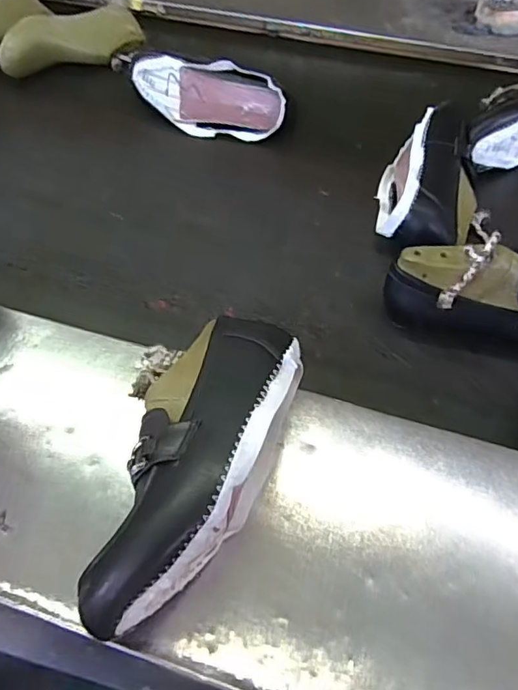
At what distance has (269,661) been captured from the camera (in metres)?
0.346

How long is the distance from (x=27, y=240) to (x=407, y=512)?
496 millimetres

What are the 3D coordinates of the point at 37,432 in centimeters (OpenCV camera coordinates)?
(-18.3, 7.3, 43.8)

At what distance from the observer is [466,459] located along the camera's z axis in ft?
1.363

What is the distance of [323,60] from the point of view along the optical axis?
0.857 meters

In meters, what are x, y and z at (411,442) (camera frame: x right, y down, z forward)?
(0.125, 0.079, 0.424)

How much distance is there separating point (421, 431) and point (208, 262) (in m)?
0.304

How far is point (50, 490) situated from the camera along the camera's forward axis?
41.1 centimetres

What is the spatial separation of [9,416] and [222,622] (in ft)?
0.797

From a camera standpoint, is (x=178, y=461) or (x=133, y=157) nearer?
(x=178, y=461)

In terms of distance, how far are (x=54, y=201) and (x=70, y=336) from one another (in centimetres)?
24.5

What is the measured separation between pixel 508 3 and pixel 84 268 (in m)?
0.791

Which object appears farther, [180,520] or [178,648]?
[178,648]

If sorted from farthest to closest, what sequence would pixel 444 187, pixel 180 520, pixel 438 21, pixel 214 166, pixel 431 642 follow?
pixel 438 21 > pixel 214 166 > pixel 444 187 > pixel 431 642 > pixel 180 520

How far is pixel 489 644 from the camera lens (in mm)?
344

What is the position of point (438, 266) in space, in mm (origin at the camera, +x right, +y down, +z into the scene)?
(168, -74, 483)

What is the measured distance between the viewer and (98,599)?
306 mm

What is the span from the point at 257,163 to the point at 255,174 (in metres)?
0.023

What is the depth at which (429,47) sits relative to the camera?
80.6 centimetres

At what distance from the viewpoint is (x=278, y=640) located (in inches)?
13.86

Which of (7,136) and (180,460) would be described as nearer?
(180,460)

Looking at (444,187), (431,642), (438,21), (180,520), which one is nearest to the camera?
(180,520)

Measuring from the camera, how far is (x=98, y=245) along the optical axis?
60.9cm
